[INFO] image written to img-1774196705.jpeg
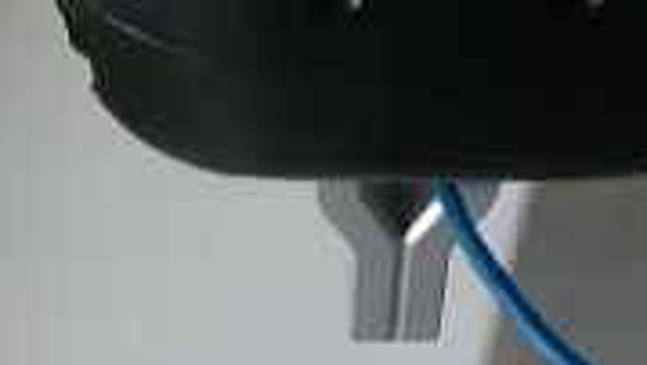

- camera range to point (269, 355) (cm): 30.8
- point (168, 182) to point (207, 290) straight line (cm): 5.2
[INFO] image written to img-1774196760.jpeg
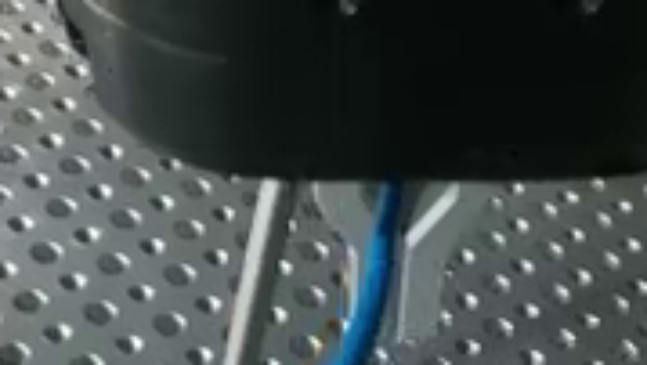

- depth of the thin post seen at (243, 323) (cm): 24.7
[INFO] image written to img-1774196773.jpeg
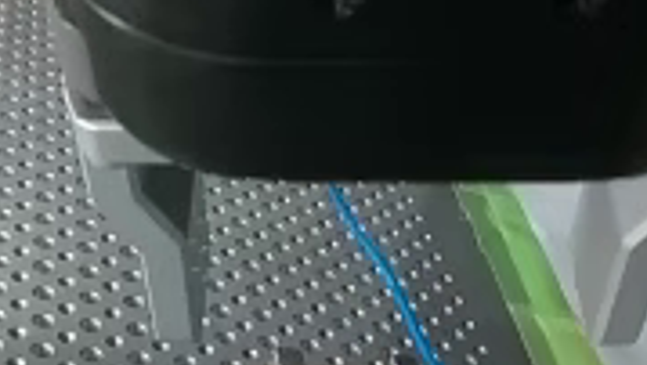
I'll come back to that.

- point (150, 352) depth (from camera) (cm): 46.3
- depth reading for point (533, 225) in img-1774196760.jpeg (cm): 37.7
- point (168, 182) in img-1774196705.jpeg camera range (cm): 36.8
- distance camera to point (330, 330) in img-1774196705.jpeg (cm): 30.6
